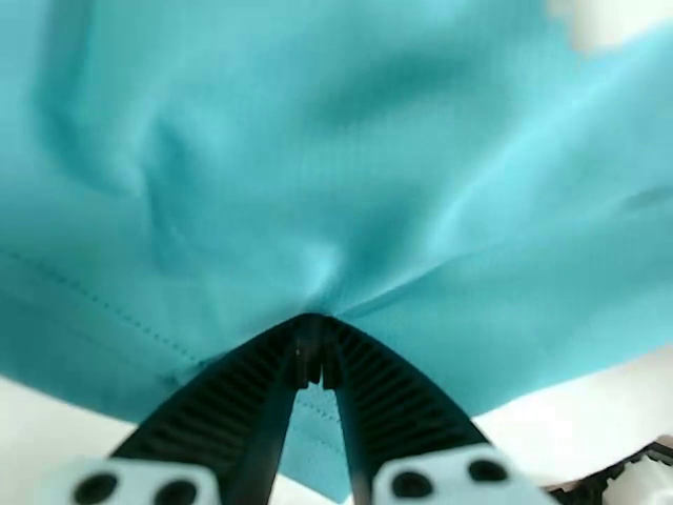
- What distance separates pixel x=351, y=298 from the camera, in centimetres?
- Looks like 12.5 centimetres.
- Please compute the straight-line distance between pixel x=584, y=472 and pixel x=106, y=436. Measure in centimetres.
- Around 18.9 centimetres.
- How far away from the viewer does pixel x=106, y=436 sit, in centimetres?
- The camera is 12.0 centimetres from pixel x=106, y=436.
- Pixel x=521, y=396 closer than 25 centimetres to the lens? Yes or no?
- yes
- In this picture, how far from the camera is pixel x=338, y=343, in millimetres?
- Maybe 112 millimetres.
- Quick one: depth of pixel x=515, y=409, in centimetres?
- Its depth is about 15.6 centimetres.
